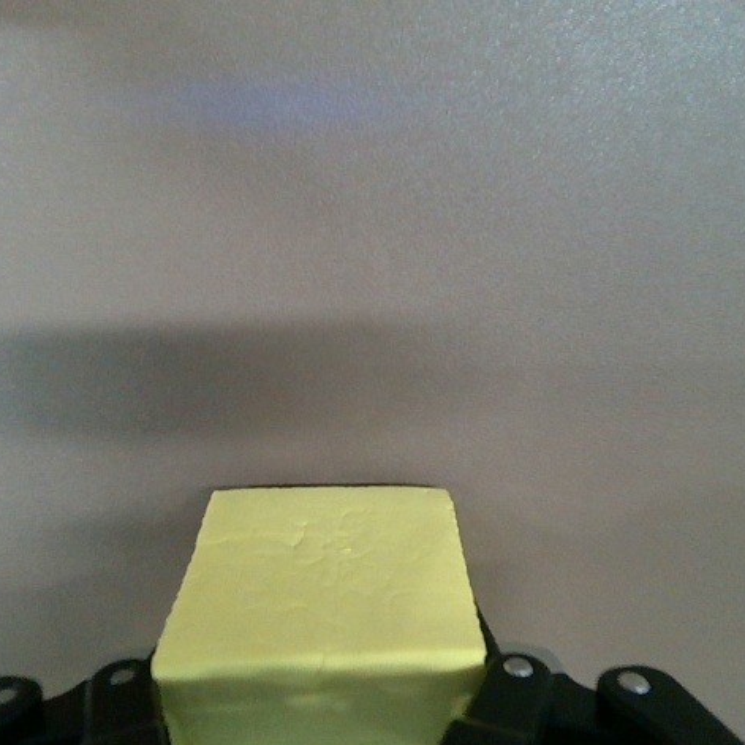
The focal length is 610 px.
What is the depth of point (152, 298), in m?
0.160
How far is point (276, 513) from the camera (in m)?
0.147
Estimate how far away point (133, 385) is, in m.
0.168
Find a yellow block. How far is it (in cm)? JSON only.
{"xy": [320, 639], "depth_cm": 11.0}
